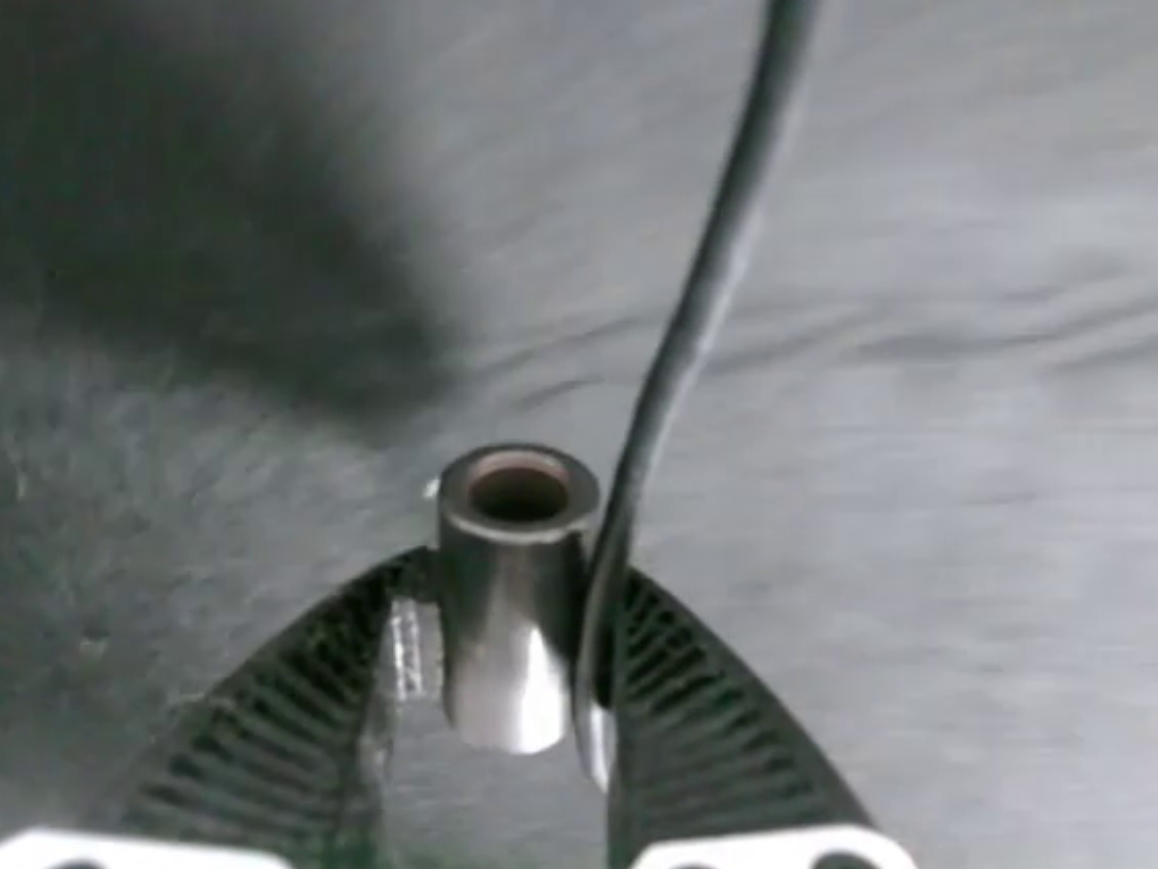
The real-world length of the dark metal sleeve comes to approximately 4.1 cm.
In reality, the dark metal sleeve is 1.8 cm wide.
